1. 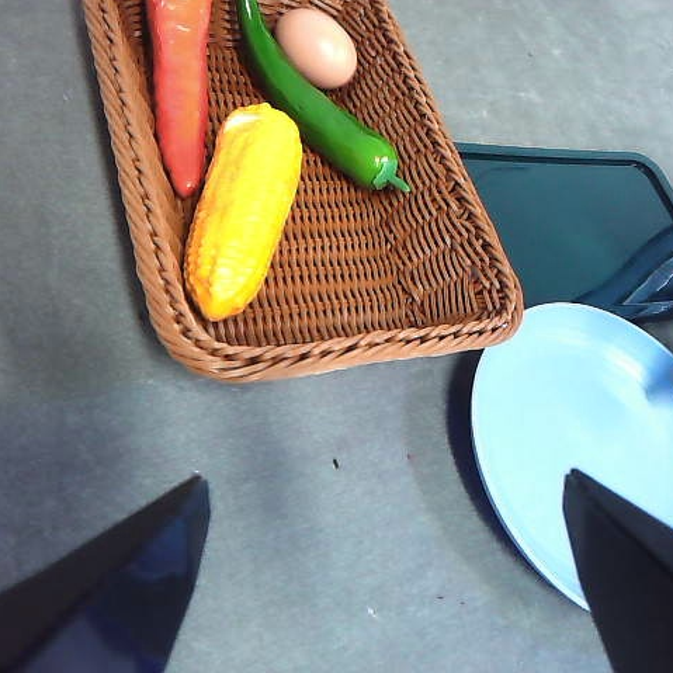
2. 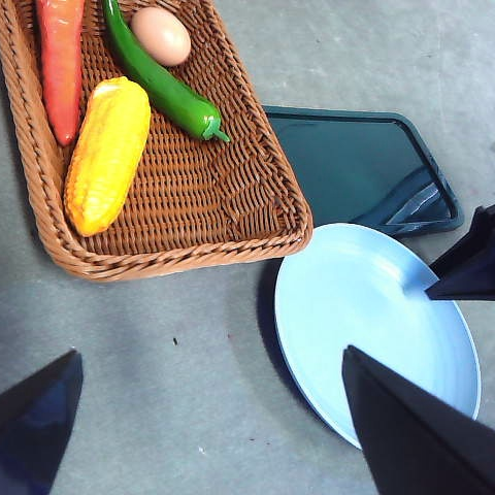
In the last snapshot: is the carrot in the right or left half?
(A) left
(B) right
(A) left
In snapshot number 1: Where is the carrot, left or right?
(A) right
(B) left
(B) left
